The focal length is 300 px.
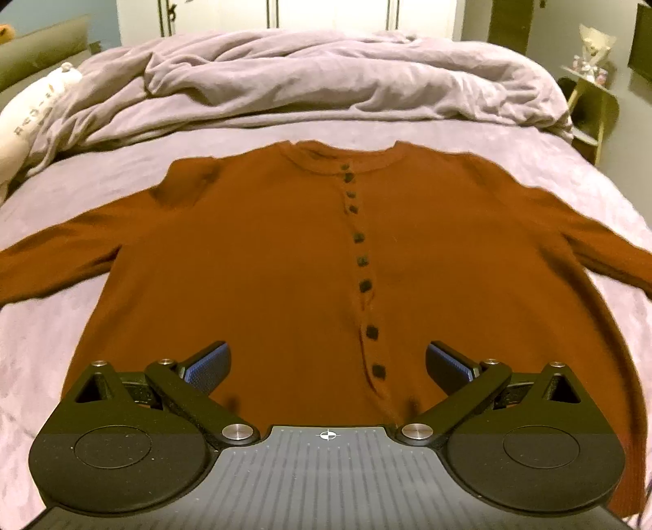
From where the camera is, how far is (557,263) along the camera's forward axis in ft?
0.821

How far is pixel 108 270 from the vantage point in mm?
263

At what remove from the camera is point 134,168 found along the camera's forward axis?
16.75 inches

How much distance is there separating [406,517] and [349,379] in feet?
0.497

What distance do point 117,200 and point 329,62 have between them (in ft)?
1.520

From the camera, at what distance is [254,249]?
271 mm

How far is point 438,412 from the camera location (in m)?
0.068

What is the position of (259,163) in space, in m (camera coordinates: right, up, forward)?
(-0.089, 0.142, 0.382)

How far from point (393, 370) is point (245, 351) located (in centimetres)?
10.0

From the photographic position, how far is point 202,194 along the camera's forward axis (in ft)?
1.138

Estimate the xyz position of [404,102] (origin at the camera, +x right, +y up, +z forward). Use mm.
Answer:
(155, 336, 532)

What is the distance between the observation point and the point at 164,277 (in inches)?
9.60

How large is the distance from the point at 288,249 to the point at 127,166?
39.1 cm

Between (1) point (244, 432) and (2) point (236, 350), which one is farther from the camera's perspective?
(2) point (236, 350)

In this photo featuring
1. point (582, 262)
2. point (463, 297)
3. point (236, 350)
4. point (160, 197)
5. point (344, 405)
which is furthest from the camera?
point (160, 197)

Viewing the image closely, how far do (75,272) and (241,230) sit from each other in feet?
0.656

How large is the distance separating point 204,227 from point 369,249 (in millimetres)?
168

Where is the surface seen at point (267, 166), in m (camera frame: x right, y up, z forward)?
(-0.077, 0.134, 0.376)

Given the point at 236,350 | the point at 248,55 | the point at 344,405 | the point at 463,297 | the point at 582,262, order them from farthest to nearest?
the point at 248,55
the point at 582,262
the point at 463,297
the point at 236,350
the point at 344,405

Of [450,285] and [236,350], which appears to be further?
[450,285]

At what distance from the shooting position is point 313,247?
0.272 meters

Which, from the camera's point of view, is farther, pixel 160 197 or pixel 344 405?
pixel 160 197

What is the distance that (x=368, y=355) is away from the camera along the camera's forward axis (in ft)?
0.648
